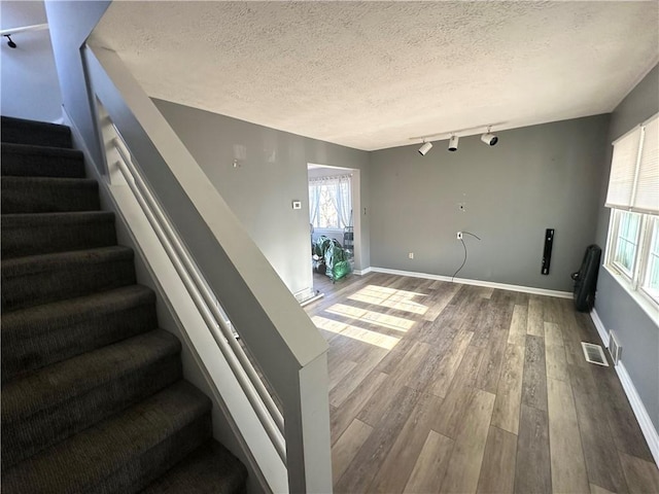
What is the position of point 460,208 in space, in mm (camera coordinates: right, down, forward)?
(2153, -633, 4430)

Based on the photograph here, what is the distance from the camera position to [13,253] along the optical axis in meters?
1.22

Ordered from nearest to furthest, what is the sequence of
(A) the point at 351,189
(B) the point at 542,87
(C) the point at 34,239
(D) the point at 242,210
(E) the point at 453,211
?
(C) the point at 34,239 → (B) the point at 542,87 → (D) the point at 242,210 → (E) the point at 453,211 → (A) the point at 351,189

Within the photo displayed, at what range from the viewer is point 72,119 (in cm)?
176

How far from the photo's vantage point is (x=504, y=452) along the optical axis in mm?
1600

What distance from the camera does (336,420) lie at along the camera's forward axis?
1.86m

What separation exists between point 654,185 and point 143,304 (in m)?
3.24

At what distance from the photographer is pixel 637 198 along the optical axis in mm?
2121

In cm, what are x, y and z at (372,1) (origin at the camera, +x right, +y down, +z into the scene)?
(20, -114, 125)

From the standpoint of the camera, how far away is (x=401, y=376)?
2.29 metres

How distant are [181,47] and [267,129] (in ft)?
5.64

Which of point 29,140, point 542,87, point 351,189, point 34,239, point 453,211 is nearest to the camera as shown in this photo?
point 34,239

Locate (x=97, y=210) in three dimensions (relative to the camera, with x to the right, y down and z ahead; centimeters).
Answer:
(-138, -22, 161)

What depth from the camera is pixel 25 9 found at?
2254 mm

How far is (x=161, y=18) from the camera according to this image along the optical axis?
135cm

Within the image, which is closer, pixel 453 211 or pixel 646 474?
pixel 646 474

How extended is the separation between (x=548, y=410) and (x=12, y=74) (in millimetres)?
5029

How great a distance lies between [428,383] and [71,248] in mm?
2532

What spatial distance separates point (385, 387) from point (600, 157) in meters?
3.89

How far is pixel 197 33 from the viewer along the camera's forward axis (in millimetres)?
1472

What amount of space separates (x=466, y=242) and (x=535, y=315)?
148 cm

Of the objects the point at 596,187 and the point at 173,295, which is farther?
the point at 596,187

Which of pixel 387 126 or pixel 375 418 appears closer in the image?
pixel 375 418
